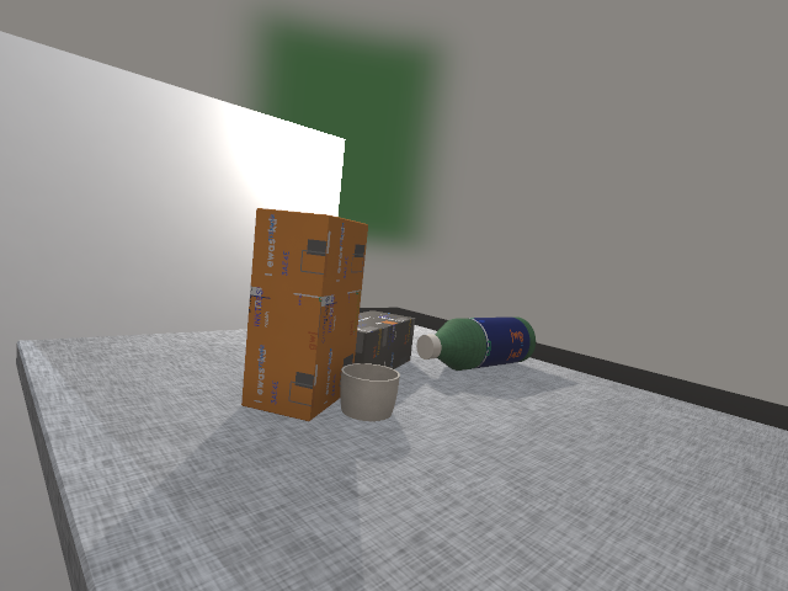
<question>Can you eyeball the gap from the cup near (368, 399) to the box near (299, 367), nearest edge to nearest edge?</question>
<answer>7 millimetres.</answer>
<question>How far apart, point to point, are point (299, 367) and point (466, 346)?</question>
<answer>246 millimetres.</answer>
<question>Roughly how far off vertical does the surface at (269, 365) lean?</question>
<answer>0°.</answer>
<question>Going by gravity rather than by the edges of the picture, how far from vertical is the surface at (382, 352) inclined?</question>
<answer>0°.</answer>
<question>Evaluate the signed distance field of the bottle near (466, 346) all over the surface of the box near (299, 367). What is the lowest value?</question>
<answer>115 millimetres.</answer>
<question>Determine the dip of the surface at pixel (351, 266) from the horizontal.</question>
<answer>90°.</answer>
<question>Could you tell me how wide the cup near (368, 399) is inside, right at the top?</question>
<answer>49 millimetres.</answer>
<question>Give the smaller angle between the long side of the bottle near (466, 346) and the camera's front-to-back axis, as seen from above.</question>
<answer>50°.</answer>
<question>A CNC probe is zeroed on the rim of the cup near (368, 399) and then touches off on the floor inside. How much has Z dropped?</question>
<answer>31 millimetres.</answer>
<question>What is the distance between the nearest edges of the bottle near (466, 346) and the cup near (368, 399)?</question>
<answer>118 millimetres.</answer>
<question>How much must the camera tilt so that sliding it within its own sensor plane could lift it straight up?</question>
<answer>6°.</answer>
